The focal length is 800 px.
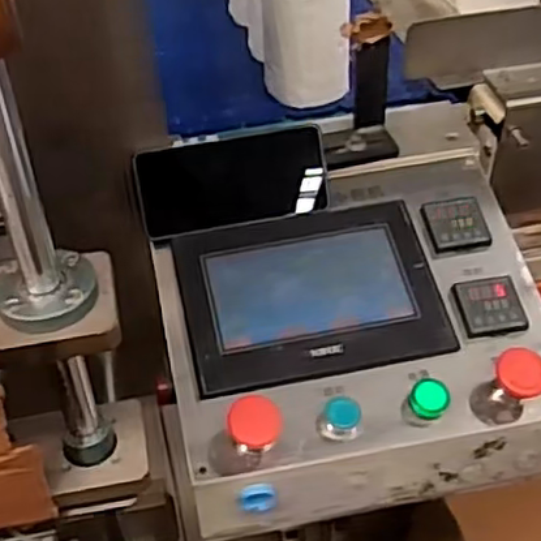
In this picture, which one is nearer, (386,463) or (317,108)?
(386,463)

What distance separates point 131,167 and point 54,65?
0.380 feet

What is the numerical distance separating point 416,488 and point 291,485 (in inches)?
4.17

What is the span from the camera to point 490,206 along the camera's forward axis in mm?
718

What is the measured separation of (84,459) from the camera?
499mm

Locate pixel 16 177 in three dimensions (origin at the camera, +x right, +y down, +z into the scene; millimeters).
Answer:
(-117, -42, 365)

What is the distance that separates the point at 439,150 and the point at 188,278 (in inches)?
10.42

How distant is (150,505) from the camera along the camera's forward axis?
665 mm

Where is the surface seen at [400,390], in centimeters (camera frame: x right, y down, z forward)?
(10.0, 9.2, 62.1)

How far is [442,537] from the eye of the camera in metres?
0.94

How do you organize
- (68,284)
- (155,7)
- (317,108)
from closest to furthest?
(68,284) → (317,108) → (155,7)

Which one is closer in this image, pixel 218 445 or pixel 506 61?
pixel 218 445

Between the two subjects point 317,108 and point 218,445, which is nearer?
point 218,445

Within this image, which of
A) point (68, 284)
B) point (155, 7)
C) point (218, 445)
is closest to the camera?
point (68, 284)

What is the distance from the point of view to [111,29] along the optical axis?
1.954 ft

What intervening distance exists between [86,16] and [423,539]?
763mm

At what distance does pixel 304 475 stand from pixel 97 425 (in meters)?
0.19

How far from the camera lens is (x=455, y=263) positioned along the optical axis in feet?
2.25

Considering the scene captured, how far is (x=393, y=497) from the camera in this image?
64.8cm

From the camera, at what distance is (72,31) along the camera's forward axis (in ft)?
1.90

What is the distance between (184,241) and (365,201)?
165 mm

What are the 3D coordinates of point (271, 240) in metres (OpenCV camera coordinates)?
(0.001, -0.025, 0.681)

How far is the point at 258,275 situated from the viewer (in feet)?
2.12
